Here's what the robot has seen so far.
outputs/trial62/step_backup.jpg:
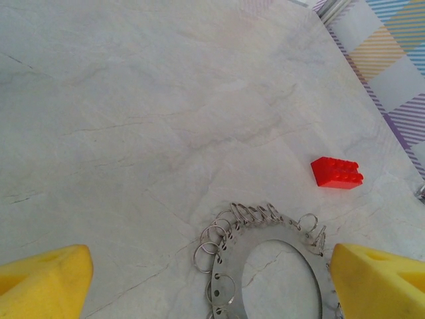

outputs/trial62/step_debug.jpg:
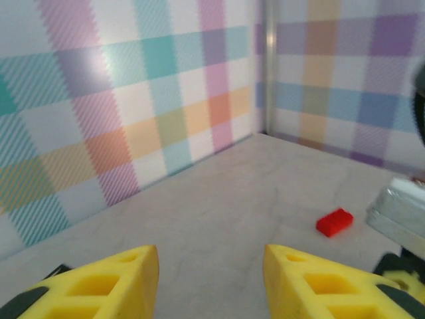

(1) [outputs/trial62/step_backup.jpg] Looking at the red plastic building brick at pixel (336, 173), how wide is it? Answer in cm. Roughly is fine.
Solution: 3 cm
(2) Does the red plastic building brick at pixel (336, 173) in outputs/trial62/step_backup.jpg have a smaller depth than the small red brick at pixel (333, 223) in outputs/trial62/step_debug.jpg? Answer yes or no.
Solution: Yes
